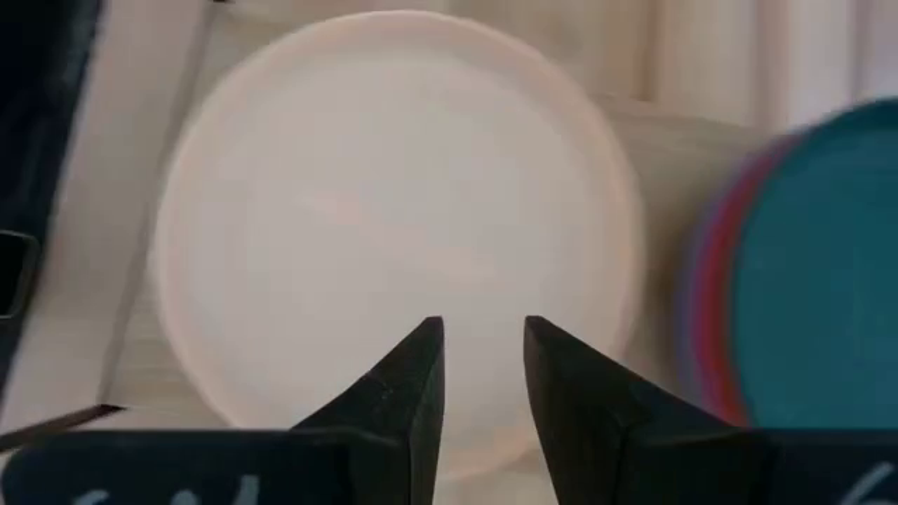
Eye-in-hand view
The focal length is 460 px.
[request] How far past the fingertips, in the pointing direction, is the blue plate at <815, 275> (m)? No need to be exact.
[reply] ~0.08 metres
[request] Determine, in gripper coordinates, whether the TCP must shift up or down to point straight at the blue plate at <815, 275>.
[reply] down
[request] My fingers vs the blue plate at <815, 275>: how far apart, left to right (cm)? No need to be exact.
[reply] right 15 centimetres
